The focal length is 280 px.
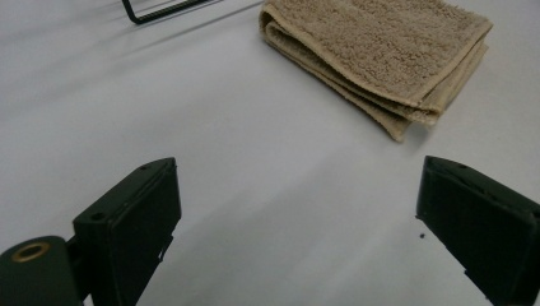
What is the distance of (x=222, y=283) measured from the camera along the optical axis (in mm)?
115

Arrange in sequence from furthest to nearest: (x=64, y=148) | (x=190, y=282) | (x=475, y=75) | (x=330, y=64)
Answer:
1. (x=475, y=75)
2. (x=330, y=64)
3. (x=64, y=148)
4. (x=190, y=282)

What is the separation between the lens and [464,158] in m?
0.159

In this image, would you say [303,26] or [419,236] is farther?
[303,26]

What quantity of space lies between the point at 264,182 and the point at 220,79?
76mm

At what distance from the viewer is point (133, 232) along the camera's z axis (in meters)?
0.067

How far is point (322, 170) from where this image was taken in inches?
5.79

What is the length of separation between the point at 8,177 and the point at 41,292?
0.119 m

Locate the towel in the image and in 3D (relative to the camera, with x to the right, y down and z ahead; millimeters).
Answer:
(382, 58), at (71, -60, 175)

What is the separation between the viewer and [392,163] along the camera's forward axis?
153 millimetres

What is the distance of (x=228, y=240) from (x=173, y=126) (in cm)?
7.0

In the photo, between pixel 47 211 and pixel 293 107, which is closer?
pixel 47 211

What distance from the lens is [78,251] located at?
0.060 m

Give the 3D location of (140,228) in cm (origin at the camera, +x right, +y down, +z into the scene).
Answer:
(-3.3, 1.9, 7.1)

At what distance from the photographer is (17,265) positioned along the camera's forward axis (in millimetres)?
54

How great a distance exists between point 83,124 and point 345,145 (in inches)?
5.71

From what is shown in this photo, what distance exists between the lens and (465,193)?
0.073 metres

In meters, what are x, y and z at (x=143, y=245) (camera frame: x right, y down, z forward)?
(-0.033, 0.024, 0.072)
